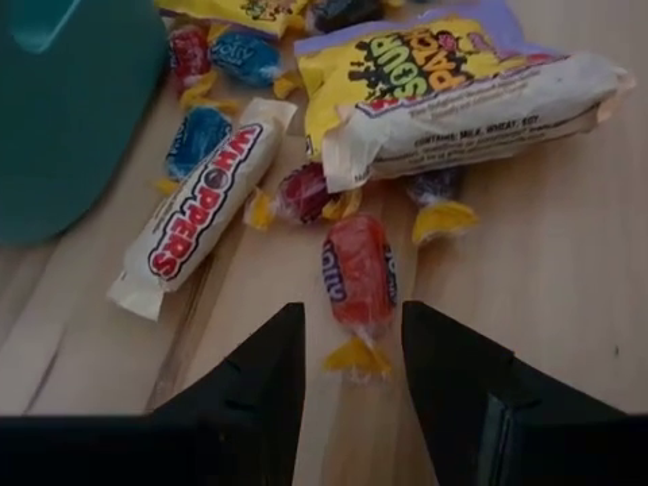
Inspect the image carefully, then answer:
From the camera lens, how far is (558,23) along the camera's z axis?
0.522 ft

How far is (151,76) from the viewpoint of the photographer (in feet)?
0.565

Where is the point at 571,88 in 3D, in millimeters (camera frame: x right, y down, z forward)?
(62, -39, 111)

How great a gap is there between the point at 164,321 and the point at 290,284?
41mm

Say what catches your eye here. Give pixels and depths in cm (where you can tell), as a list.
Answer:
- pale stick-shaped packet (197, 203): 13.0 cm
- small red wrapped sweet (358, 281): 11.6 cm
- wooden table (575, 270): 11.7 cm
- square yellow packet (454, 81)

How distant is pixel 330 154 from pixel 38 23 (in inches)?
3.63

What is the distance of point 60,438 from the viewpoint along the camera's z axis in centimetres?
3.4

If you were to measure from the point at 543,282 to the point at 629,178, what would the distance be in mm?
42

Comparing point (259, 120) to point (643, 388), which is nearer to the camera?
point (643, 388)

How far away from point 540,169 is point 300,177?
72 mm

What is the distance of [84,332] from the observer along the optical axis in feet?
0.443

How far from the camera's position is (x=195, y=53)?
177 millimetres

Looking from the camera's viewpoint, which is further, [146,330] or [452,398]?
[146,330]

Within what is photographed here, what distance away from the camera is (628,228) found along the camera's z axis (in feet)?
0.392

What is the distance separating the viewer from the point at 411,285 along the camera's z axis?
123 mm

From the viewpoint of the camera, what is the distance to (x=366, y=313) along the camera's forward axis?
4.50 inches

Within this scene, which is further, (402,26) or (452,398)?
(402,26)

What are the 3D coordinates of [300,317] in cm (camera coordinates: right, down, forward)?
(-0.5, 1.6, 9.5)
